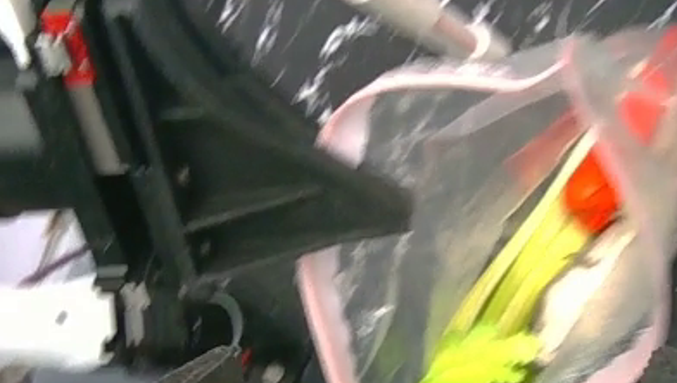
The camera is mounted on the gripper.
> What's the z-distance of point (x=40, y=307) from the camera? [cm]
57.3
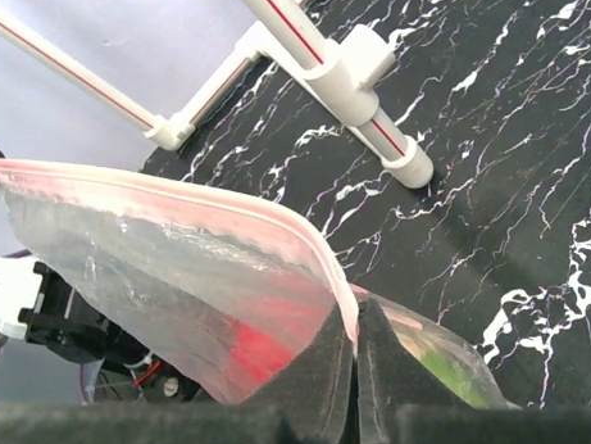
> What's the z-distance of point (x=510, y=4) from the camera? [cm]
54.0
